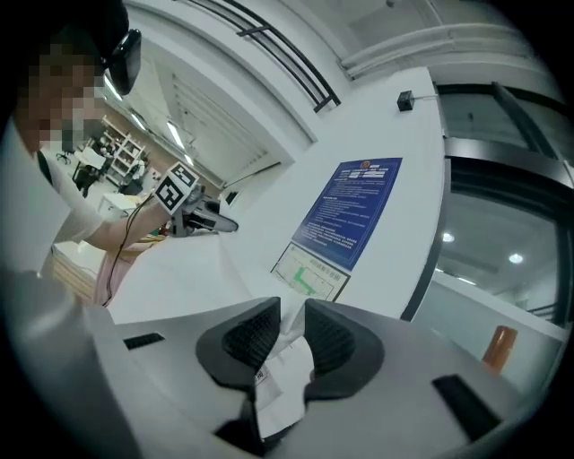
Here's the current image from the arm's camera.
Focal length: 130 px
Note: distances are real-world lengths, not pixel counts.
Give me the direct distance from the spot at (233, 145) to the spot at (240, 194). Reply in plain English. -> A straight line from the spot at (233, 145) to the spot at (240, 194) would be 0.89 m long.
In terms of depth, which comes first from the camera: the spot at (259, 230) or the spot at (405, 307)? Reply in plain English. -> Between the spot at (259, 230) and the spot at (405, 307), the one that comes first in depth is the spot at (405, 307).
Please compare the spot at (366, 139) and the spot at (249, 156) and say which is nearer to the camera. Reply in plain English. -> Depth-wise, of the spot at (366, 139) and the spot at (249, 156), the nearer is the spot at (366, 139).
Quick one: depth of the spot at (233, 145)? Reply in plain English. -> The distance from the camera to the spot at (233, 145) is 2.03 m.
